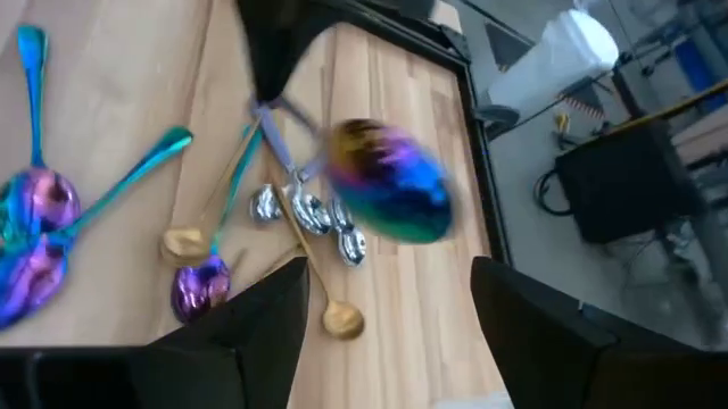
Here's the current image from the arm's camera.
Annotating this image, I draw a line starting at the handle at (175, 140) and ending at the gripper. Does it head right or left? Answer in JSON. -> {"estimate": "right"}
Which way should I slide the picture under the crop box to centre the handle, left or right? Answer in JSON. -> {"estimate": "right"}
